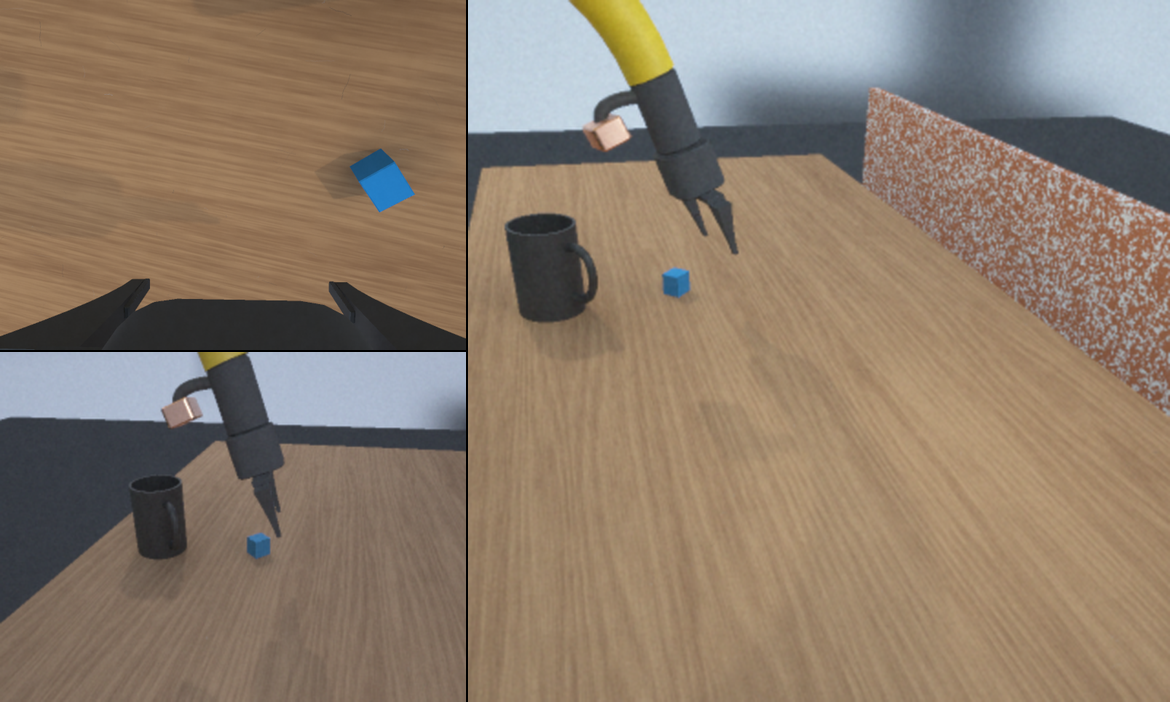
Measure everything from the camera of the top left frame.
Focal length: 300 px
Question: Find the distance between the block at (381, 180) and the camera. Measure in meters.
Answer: The block at (381, 180) sits about 0.176 meters away.

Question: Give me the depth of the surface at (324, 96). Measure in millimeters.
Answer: It's 188 millimeters away.

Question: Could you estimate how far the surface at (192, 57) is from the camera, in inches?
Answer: Its depth is about 7.5 inches.

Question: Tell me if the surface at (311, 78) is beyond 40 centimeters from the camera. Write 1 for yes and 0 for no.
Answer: 0

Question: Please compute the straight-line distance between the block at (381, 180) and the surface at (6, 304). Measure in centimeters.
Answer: Roughly 36.7 centimeters in a straight line.

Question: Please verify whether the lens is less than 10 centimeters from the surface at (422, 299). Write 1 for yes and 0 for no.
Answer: 0

